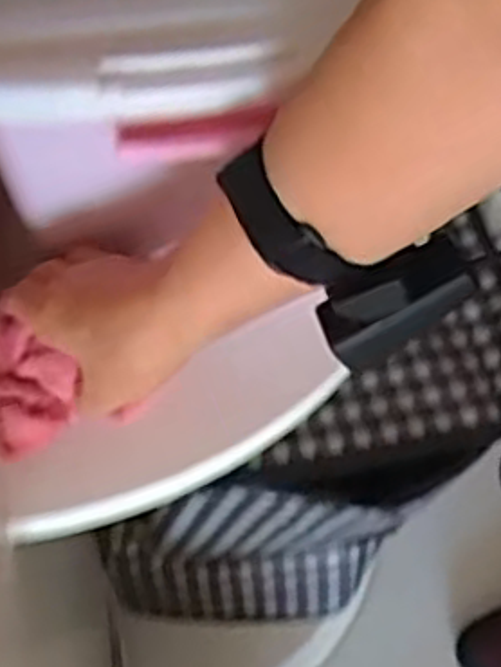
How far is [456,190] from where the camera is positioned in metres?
0.388

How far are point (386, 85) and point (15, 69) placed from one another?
178 millimetres

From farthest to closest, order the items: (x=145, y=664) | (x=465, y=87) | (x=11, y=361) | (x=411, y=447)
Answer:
(x=145, y=664) → (x=411, y=447) → (x=11, y=361) → (x=465, y=87)

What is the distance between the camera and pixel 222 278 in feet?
1.466

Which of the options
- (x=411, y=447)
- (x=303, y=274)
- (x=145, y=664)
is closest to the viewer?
(x=303, y=274)

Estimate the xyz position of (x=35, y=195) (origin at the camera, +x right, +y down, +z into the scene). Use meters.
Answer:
(-0.110, -0.070, 0.518)

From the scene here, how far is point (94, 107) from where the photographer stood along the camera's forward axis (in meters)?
0.443

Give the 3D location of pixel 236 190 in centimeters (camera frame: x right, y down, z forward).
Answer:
(-0.5, -5.9, 41.9)

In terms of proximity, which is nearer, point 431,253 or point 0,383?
point 431,253

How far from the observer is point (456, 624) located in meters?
1.134

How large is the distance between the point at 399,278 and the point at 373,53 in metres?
0.111

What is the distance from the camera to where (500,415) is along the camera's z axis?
29.68 inches

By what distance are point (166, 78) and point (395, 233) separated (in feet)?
0.400

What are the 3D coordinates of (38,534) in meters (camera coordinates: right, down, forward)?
(-0.117, 0.110, 0.581)

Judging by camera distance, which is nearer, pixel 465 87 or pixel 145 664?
pixel 465 87

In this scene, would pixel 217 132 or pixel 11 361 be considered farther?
pixel 11 361

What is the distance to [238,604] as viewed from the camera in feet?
3.362

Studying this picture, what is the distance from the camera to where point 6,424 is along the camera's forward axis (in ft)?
1.842

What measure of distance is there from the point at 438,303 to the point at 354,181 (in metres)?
0.090

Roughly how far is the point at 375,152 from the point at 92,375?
0.629 feet

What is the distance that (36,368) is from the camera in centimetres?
55.6

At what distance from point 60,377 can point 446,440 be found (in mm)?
310

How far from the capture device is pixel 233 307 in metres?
0.456
